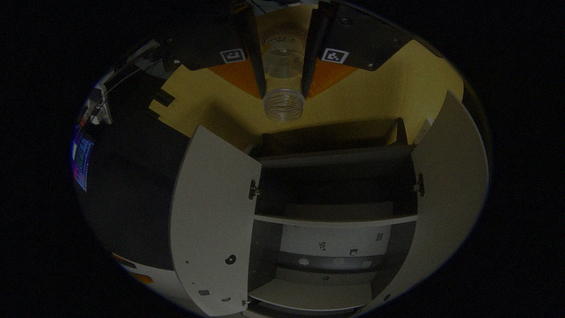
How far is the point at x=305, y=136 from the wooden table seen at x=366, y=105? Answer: It comes to 0.24 m.
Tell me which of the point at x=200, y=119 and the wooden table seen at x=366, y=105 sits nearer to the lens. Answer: That would be the wooden table seen at x=366, y=105.
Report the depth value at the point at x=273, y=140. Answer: Somewhere near 0.52 m.
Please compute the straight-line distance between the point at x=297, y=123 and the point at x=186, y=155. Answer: Roughly 0.32 m in a straight line.
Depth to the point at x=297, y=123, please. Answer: That's 0.41 m.
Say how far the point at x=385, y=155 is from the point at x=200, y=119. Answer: Around 0.59 m.
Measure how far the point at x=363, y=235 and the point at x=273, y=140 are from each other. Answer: It comes to 0.57 m.
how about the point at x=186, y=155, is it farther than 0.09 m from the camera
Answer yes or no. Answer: yes
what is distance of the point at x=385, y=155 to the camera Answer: Maybe 0.31 m.
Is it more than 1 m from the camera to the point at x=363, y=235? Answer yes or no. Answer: no
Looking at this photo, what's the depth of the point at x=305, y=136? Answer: Depth: 0.48 m.
